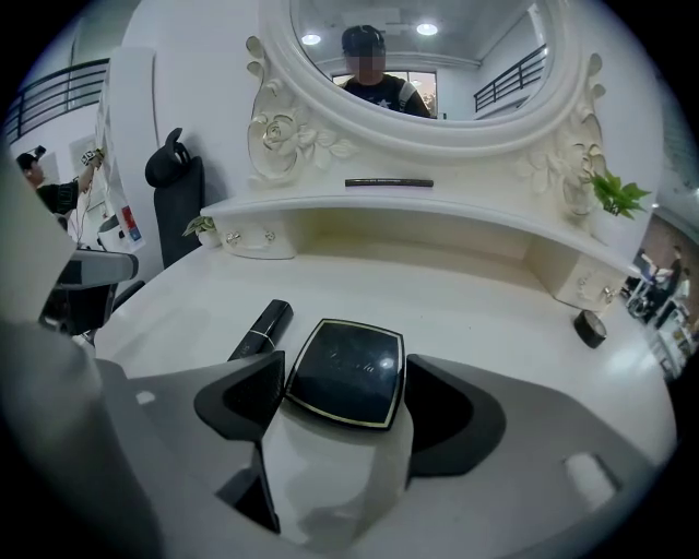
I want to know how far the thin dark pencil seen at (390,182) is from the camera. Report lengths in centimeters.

Depth: 21.1 centimeters.

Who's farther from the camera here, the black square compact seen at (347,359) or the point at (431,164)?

The farther one is the point at (431,164).

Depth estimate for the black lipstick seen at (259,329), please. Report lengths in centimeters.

Its depth is about 11.5 centimeters.

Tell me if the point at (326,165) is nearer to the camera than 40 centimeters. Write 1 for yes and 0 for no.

1

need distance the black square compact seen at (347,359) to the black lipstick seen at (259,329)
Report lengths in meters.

Looks like 0.071 meters.

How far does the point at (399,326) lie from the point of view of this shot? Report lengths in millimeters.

137 millimeters from the camera.

